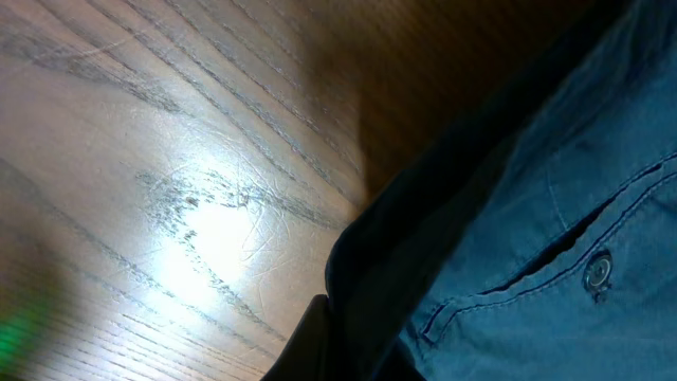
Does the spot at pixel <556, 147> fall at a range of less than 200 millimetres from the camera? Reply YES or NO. YES.
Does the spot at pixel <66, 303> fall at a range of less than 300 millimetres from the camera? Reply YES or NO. YES.
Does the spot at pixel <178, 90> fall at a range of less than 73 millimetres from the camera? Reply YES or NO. NO.
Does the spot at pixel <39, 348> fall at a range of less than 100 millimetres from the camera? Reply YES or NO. NO.
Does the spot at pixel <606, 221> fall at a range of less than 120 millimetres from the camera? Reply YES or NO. NO.
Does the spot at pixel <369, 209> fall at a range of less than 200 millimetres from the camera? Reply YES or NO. YES.
